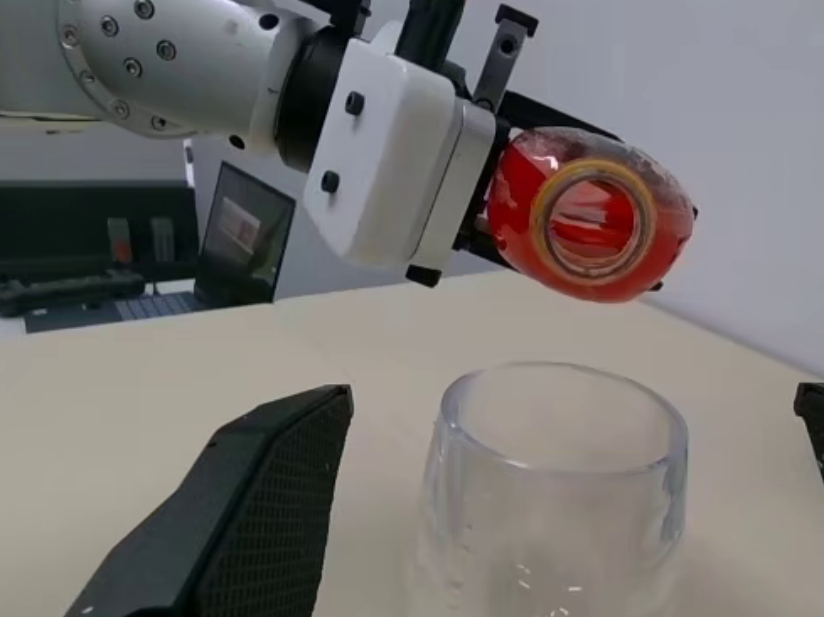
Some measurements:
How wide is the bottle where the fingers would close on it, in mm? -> Around 56 mm across.
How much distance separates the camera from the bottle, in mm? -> About 177 mm from the camera.
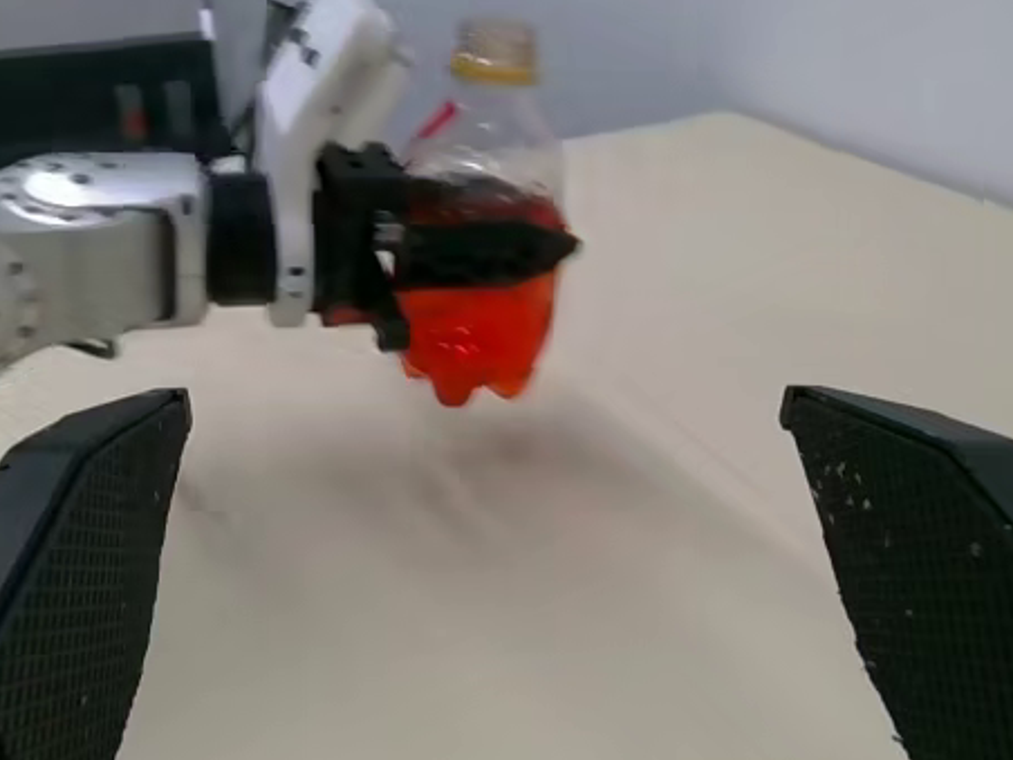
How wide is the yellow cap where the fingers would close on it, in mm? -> Around 31 mm across.
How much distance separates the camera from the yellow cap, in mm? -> About 333 mm from the camera.
